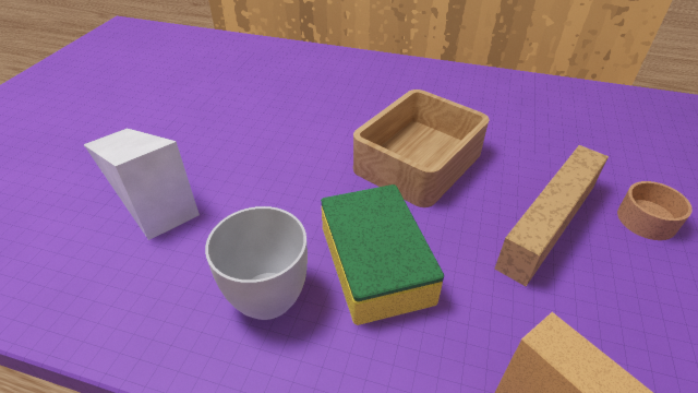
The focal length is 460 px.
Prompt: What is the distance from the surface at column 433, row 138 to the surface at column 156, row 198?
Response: 0.28 m

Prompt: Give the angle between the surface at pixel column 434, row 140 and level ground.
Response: 0 degrees

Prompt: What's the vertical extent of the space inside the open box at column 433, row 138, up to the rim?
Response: 0.04 m

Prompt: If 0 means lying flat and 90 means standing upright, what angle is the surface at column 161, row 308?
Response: 0 degrees

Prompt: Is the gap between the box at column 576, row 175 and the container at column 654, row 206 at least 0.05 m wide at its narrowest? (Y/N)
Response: N

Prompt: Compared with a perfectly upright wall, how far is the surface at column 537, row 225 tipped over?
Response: 90 degrees

